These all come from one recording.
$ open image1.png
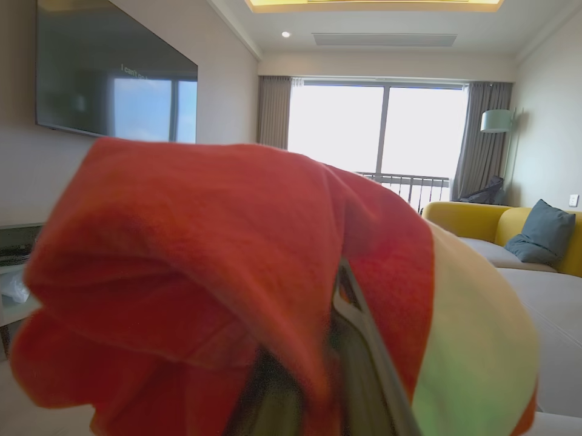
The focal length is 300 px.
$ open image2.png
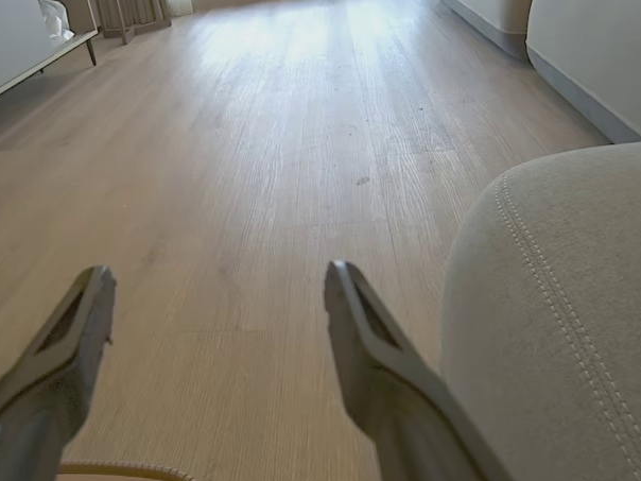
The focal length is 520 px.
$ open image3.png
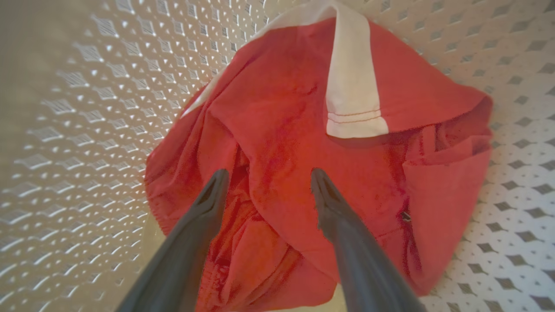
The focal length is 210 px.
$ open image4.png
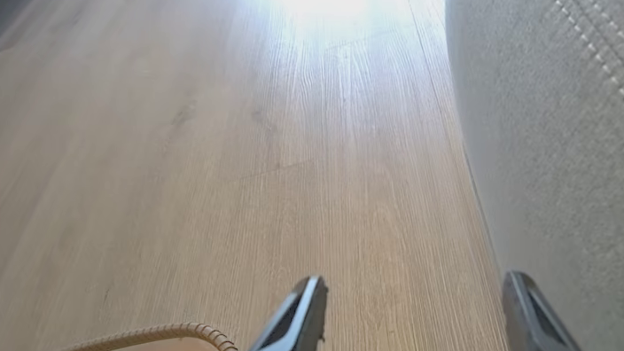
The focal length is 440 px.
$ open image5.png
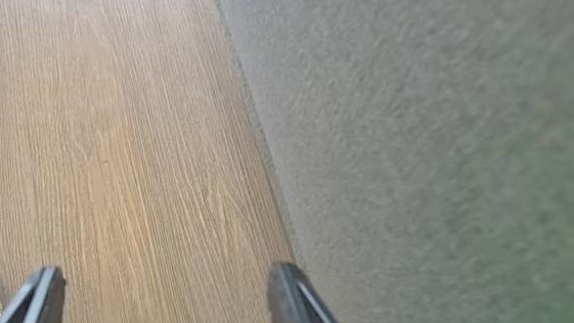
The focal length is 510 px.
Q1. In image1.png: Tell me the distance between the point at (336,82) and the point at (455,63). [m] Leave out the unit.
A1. 1.39

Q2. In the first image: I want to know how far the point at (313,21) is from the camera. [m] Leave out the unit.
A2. 3.19

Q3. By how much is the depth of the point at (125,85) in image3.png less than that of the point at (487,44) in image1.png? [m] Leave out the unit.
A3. 2.77

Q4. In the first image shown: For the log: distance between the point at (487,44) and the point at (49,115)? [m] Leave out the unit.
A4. 3.67

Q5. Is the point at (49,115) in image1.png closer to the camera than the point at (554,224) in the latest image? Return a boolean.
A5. False

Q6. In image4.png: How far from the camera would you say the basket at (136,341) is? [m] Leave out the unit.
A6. 0.36

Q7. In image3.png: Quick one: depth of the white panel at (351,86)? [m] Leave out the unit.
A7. 0.13

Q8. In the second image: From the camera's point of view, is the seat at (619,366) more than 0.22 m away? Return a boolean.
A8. True

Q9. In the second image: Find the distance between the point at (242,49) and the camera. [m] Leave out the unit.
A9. 2.27

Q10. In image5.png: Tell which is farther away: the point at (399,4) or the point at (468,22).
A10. point at (399,4)

